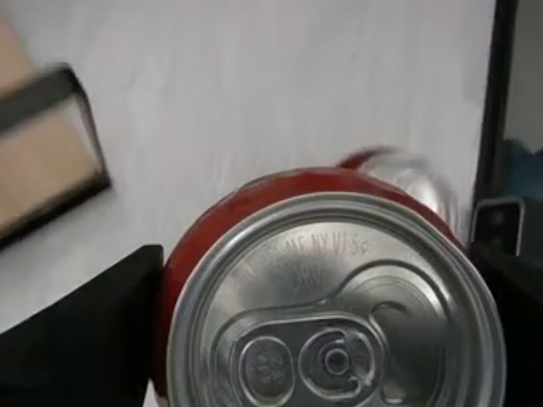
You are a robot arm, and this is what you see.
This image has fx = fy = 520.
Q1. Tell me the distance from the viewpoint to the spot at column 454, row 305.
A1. Depth: 0.082 metres.

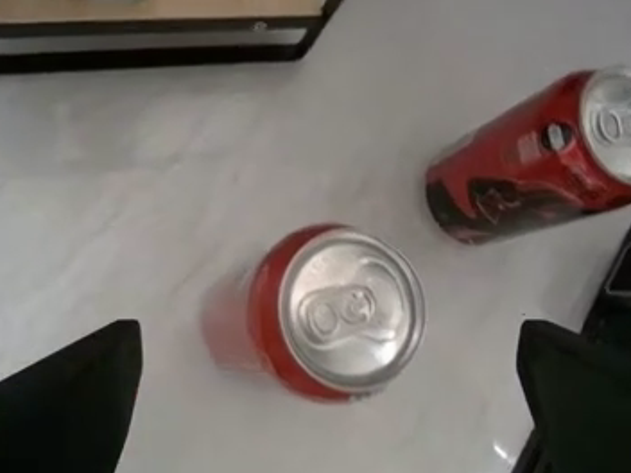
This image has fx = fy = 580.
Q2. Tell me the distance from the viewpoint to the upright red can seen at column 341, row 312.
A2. Depth: 0.192 metres.

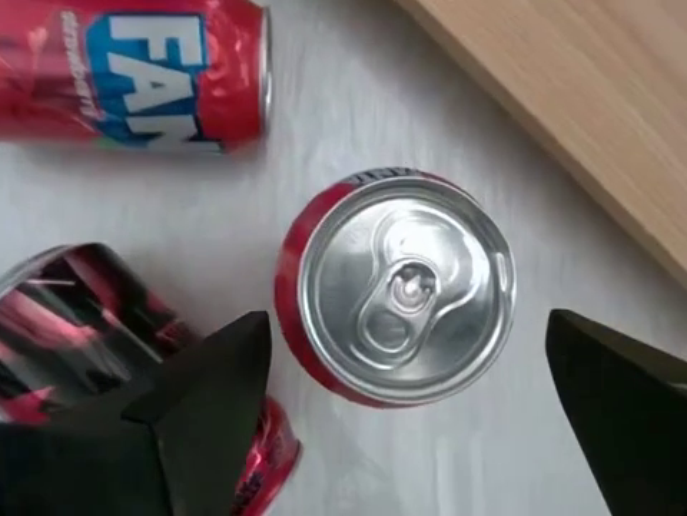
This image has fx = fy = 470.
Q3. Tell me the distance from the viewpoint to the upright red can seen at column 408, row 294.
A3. Depth: 0.122 metres.

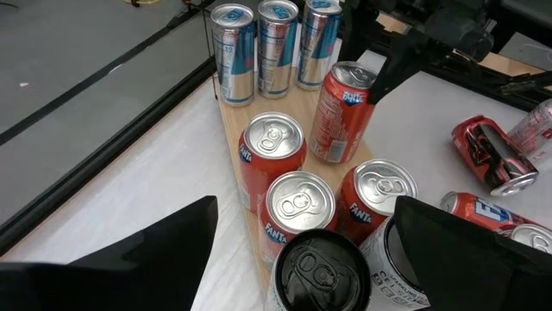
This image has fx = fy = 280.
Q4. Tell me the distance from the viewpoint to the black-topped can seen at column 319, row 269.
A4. Depth: 0.157 metres.

